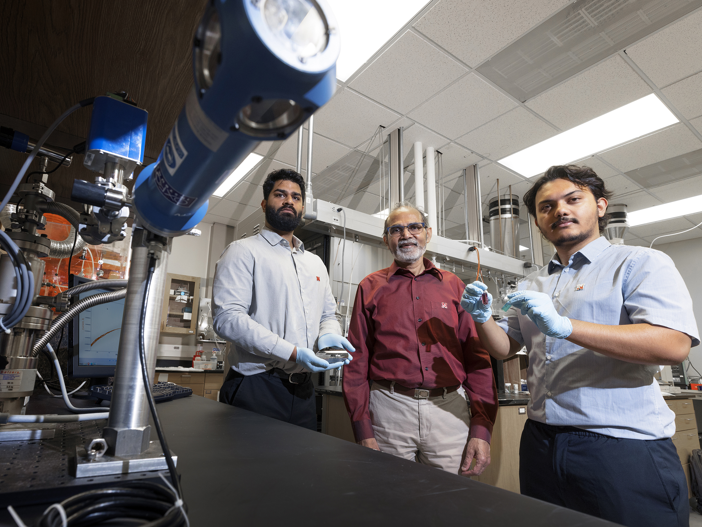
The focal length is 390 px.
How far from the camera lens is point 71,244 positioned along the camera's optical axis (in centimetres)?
145

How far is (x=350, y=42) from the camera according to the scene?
2.31 metres

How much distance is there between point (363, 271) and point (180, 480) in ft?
7.51

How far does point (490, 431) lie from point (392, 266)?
741 millimetres

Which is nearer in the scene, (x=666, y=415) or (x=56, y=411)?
(x=56, y=411)

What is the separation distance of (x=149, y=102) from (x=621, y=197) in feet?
16.6

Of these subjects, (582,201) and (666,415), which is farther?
(582,201)

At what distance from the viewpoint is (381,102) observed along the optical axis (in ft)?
9.35

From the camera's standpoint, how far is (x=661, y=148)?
3.45 metres

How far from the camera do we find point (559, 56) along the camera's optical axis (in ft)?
8.00

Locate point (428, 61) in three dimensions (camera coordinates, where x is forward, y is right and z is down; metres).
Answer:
(2.48, 0.49, -1.29)

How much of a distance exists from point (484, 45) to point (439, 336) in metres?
1.89

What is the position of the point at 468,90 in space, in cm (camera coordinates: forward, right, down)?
(273, 82, -121)

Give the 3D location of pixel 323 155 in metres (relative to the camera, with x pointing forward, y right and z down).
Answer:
(3.56, -0.25, -0.99)

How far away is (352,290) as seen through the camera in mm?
2597

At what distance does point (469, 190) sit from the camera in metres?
3.76

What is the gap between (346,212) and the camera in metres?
2.14

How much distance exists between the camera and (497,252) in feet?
11.5

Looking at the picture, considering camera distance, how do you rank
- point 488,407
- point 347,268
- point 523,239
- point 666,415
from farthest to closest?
point 523,239 → point 347,268 → point 488,407 → point 666,415

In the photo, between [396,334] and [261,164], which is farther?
[261,164]

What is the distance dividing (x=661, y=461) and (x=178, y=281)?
4.82 meters

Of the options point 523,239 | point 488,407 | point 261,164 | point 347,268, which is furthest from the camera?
point 523,239

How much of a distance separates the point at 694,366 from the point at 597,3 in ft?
19.3
